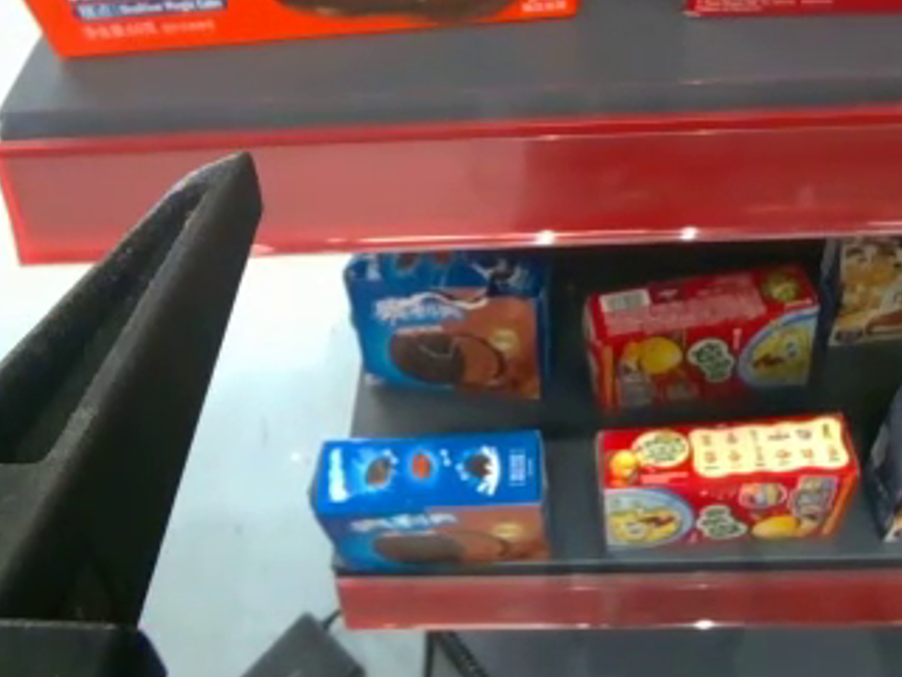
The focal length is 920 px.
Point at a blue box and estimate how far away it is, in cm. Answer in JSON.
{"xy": [425, 501], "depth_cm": 50.3}
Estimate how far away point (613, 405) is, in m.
0.613
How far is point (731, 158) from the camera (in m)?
0.266
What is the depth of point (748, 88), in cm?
26.3
